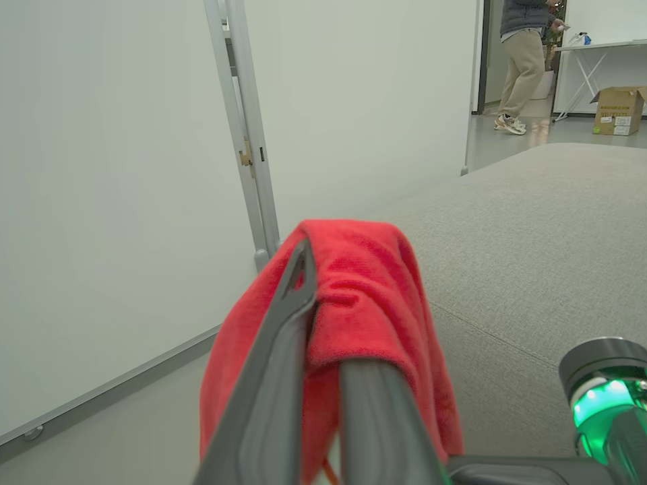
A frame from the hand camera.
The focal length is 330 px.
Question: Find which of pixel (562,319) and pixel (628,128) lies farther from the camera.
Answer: pixel (628,128)

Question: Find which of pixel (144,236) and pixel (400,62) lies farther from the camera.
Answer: pixel (400,62)

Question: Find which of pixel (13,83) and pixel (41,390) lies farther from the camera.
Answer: pixel (41,390)

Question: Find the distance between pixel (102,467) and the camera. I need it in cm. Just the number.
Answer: 61.4

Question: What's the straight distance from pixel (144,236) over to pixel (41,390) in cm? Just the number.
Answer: 36.7

